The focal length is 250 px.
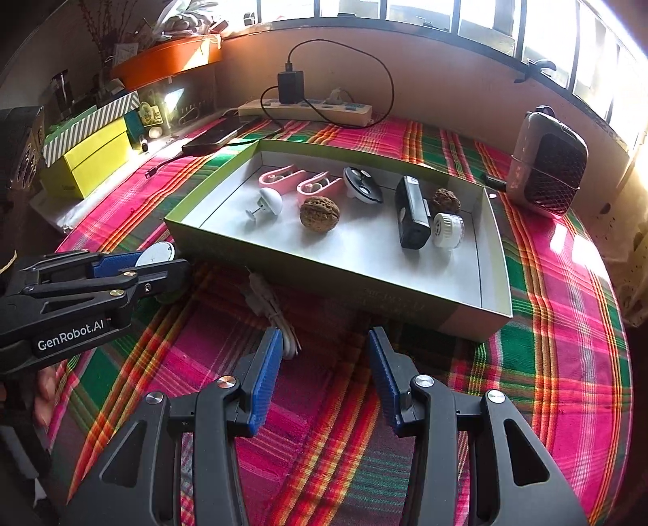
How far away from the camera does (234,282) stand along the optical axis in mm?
166

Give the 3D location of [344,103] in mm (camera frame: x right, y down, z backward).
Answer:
(40, -313, -387)

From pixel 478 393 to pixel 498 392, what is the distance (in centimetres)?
7.0

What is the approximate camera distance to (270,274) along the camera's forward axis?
15.5 cm

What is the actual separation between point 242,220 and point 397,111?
1.391ft

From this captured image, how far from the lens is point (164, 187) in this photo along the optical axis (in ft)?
0.832

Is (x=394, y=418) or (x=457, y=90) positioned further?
(x=457, y=90)

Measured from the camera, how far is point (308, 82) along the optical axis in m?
0.427

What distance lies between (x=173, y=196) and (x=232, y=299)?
0.172 metres

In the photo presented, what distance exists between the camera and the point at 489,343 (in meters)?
0.135

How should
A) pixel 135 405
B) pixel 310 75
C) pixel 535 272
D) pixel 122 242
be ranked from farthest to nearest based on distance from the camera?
pixel 310 75, pixel 122 242, pixel 535 272, pixel 135 405

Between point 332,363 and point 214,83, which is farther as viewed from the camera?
point 214,83

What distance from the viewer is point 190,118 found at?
43.3 centimetres

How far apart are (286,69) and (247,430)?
1.706 feet

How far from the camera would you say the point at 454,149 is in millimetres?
338

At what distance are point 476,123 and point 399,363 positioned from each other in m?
0.524

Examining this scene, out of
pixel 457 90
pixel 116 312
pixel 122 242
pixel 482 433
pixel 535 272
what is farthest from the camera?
pixel 457 90

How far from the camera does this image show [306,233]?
19.4 centimetres

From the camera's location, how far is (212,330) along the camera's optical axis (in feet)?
0.470

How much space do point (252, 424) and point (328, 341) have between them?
82 mm

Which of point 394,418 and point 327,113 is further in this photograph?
point 327,113

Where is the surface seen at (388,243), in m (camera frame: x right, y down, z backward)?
(0.051, -0.022, -0.188)

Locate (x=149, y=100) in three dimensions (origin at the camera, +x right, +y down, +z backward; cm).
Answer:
(-38.1, -37.8, -34.9)
